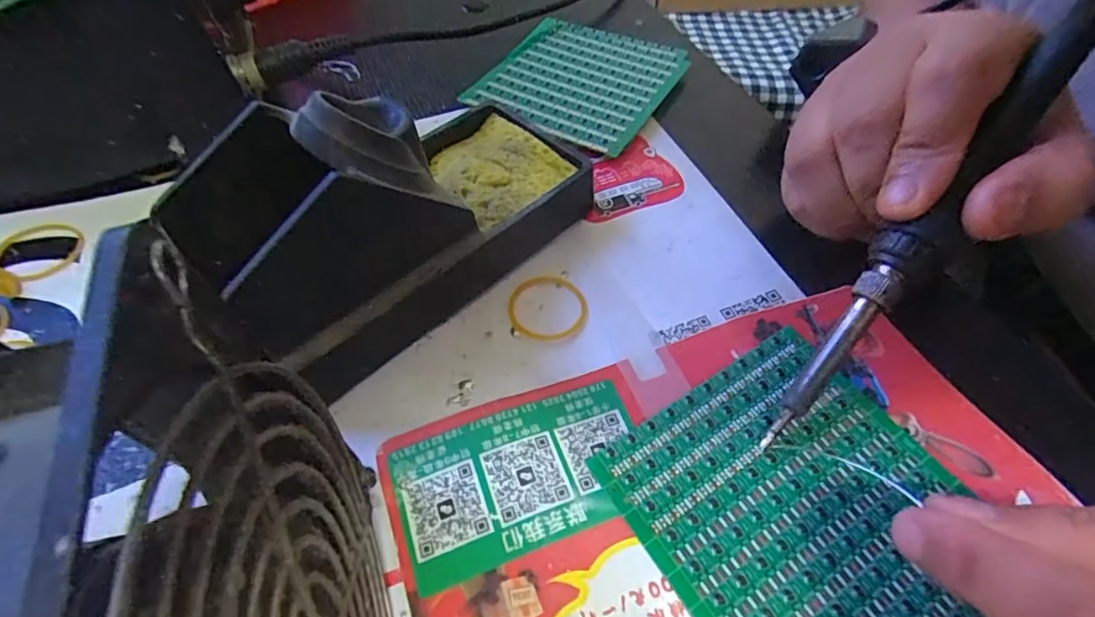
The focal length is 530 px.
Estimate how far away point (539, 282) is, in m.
0.21
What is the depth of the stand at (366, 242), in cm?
19.4
